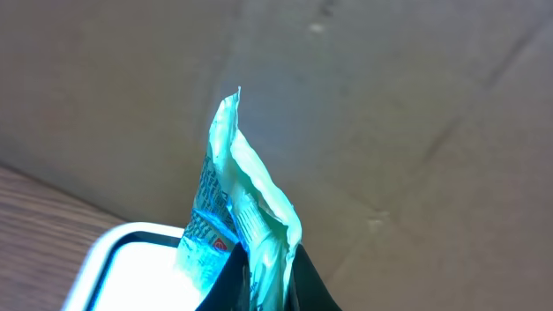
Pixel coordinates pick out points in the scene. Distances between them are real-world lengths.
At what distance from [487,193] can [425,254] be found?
6.6 cm

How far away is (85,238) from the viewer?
0.242 metres

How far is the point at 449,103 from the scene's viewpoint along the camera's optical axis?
0.529 ft

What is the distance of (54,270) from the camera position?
21.5 centimetres

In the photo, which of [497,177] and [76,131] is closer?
[497,177]

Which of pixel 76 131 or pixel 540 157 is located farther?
pixel 76 131

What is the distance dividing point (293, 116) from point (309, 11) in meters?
0.062

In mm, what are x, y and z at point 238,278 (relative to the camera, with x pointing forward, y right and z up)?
(69, -9, -30)

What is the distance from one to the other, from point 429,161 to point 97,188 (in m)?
0.280

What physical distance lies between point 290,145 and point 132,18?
130 millimetres

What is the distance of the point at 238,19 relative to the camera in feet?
0.540

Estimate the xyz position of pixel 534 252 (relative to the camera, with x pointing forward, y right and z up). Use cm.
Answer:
(19.6, 17.7, -6.6)

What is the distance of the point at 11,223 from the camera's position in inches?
9.03

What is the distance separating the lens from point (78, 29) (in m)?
0.192

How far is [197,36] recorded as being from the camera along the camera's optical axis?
17.5 cm

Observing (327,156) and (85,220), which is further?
(85,220)

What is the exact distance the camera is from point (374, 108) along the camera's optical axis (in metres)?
0.172

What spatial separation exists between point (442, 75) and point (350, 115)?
0.053 meters

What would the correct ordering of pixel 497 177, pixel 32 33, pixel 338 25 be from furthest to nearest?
pixel 32 33 → pixel 497 177 → pixel 338 25

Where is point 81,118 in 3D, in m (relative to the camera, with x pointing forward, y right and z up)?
(0.230, -0.159, 0.030)

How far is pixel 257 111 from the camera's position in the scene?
7.50 inches

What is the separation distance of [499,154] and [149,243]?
0.692 ft

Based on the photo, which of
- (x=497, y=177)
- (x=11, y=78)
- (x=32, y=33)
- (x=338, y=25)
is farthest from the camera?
(x=11, y=78)
